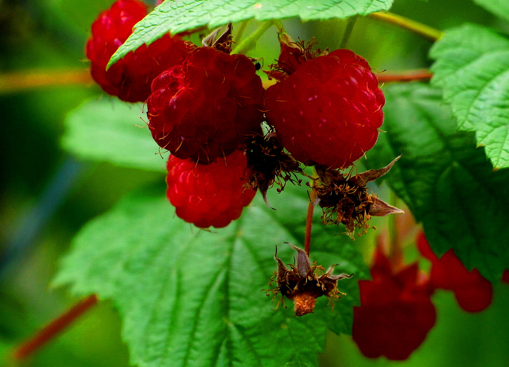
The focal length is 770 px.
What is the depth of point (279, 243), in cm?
12.1
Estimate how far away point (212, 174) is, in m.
0.099
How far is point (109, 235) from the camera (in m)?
0.143
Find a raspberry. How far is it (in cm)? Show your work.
Pixel: (325, 108)
Edges: (280, 60), (366, 150)
Apparent span = √((366 − 280)² + (150 − 60)²) = 124 px
Real span ≈ 1.5 cm
Distance from the camera = focal length × real span / apparent span = 770 × 1.5 / 124 = 9.3 cm
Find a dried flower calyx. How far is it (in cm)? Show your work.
Pixel: (349, 198)
Edges: (311, 187), (402, 211)
Apparent span = √((402 − 311)² + (211 − 187)²) = 94 px
Real span ≈ 1.2 cm
Distance from the camera = focal length × real span / apparent span = 770 × 1.2 / 94 = 9.8 cm
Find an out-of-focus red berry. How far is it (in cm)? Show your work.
Pixel: (392, 310)
Edges: (385, 356), (404, 266)
Apparent span = √((404 − 385)² + (356 − 266)²) = 92 px
Real span ≈ 1.4 cm
Distance from the camera = focal length × real span / apparent span = 770 × 1.4 / 92 = 11.7 cm
